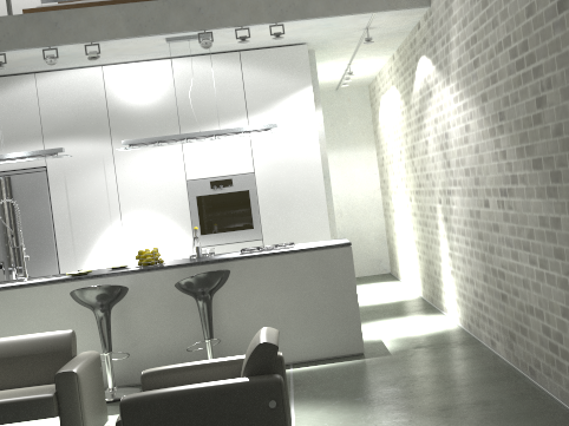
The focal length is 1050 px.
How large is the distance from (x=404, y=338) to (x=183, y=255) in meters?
2.58

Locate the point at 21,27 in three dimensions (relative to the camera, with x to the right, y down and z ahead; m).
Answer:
(-2.28, -1.62, 9.40)

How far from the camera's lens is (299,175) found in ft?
35.8

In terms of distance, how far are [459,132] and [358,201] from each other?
26.0ft

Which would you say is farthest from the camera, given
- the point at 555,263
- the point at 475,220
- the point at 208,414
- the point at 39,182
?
the point at 39,182

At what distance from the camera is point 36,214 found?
10.9m

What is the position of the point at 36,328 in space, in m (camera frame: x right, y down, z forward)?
(-2.07, 0.97, 9.04)

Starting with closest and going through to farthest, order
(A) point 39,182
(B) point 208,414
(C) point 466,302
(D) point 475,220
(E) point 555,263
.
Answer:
(B) point 208,414 < (E) point 555,263 < (D) point 475,220 < (C) point 466,302 < (A) point 39,182

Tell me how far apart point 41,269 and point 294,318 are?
10.3 feet

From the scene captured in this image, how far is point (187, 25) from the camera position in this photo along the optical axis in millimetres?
9393

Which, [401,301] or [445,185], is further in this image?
[401,301]

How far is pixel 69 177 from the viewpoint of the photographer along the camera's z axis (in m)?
10.9

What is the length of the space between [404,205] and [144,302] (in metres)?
5.34

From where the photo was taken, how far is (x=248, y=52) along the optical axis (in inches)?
429

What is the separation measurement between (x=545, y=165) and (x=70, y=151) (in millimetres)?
6193

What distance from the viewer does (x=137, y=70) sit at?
10895 millimetres

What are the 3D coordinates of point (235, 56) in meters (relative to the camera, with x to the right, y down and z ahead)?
(-0.50, -1.62, 10.89)

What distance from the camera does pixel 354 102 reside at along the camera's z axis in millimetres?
16588

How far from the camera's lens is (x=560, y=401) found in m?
6.23

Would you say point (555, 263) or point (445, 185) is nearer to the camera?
point (555, 263)

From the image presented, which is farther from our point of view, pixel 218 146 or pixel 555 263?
pixel 218 146

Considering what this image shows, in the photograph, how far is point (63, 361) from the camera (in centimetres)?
732

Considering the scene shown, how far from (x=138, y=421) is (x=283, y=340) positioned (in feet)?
12.2
